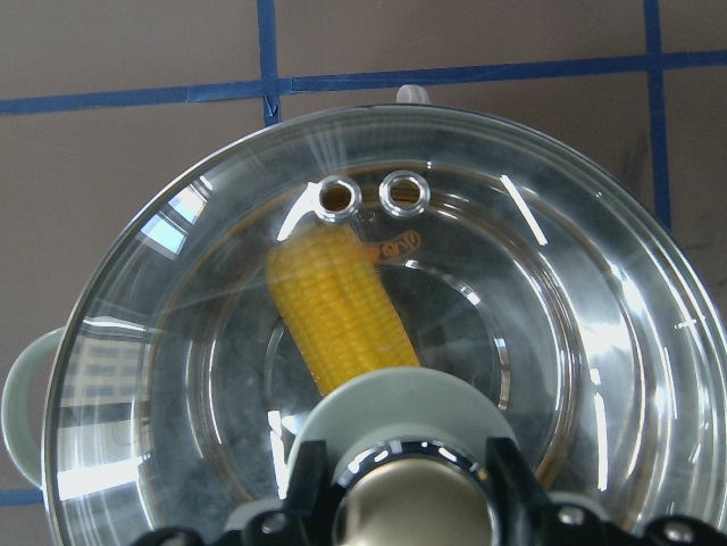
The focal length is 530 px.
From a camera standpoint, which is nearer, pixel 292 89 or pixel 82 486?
pixel 82 486

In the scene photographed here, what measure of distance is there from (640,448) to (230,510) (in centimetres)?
18.4

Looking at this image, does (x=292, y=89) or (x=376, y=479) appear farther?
(x=292, y=89)

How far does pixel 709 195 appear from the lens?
0.330 m

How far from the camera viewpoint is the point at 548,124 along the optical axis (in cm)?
32.5

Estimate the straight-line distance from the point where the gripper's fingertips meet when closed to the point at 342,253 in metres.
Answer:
0.110

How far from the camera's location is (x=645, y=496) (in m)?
0.215

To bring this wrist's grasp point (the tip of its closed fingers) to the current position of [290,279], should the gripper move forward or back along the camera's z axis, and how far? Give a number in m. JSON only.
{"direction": "forward", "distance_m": 0.085}

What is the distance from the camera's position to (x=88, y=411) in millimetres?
199

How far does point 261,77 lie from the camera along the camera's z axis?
1.043 ft

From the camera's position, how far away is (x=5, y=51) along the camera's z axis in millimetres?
311

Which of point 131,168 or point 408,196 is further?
point 131,168

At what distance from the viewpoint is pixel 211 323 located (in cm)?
24.5

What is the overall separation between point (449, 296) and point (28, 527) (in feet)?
0.957

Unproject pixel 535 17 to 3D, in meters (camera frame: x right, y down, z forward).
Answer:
(0.102, -0.155, 0.323)

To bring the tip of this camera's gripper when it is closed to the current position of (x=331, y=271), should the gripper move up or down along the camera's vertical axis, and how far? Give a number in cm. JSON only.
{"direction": "up", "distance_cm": 5.9}

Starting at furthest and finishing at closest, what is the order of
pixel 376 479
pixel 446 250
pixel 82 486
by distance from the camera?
pixel 446 250
pixel 82 486
pixel 376 479

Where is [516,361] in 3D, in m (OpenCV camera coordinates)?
(0.075, 0.047, 0.269)

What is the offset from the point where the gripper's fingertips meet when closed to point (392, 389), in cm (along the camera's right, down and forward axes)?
(-0.4, -2.2, 0.6)

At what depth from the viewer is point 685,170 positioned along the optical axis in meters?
0.329

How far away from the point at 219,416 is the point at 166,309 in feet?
0.202

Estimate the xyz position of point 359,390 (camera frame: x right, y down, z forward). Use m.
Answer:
(-0.003, 0.038, 0.166)

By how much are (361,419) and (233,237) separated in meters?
0.108

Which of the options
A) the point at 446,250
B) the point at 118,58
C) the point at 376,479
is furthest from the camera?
the point at 118,58

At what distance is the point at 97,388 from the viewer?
0.664ft

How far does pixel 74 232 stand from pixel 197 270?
13.6 cm
